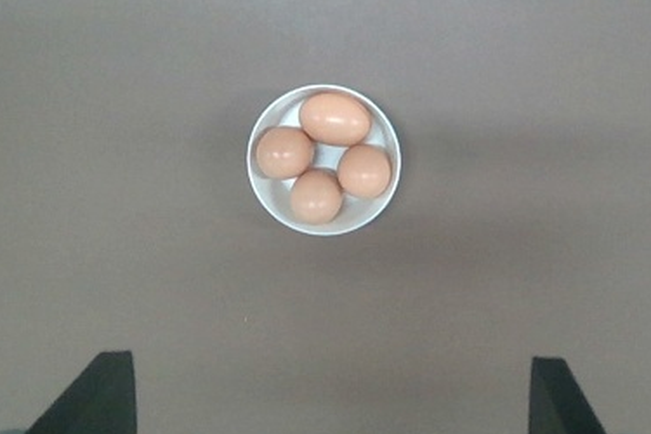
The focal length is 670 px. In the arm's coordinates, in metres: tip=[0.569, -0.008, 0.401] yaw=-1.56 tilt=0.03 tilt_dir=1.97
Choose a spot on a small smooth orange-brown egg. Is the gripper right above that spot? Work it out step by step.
Small smooth orange-brown egg: at (283, 151)
Where the gripper would land: (377, 140)
Gap right in the picture ≈ -0.071 m
Gap up in the picture ≈ -0.003 m
Picture right, in the arm's axes = (cos(yaw), sin(yaw)) = (cos(-1.56), sin(-1.56)) = (0.011, -1.000)
Picture up, in the arm's axes = (-sin(yaw), cos(yaw)) = (1.000, 0.011)
Move = gap right × picture right + gap up × picture up = -0.071 × (0.011, -1.000) + (-0.003) × (1.000, 0.011) = (-0.004, 0.071) m
Goal = tip + move = (0.569, -0.008) + (-0.004, 0.071) = (0.565, 0.063) m
Length of the move = √((-0.004)² + 0.071²) = 0.071 m
Lined up (within 0.02 m)? 0.071 ≥ 0.02, so no
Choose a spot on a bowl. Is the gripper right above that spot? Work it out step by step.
Bowl: at (283, 111)
Where the gripper would land: (377, 140)
Gap right in the picture ≈ -0.076 m
Gap up in the picture ≈ 0.024 m
Picture right, in the arm's axes = (cos(yaw), sin(yaw)) = (cos(-1.56), sin(-1.56)) = (0.011, -1.000)
Picture up, in the arm's axes = (-sin(yaw), cos(yaw)) = (1.000, 0.011)
Move = gap right × picture right + gap up × picture up = -0.076 × (0.011, -1.000) + 0.024 × (1.000, 0.011) = (0.023, 0.076) m
Goal = tip + move = (0.569, -0.008) + (0.023, 0.076) = (0.592, 0.068) m
Length of the move = √(0.023² + 0.076²) = 0.079 m
Lined up (within 0.02 m)? 0.079 ≥ 0.02, so no
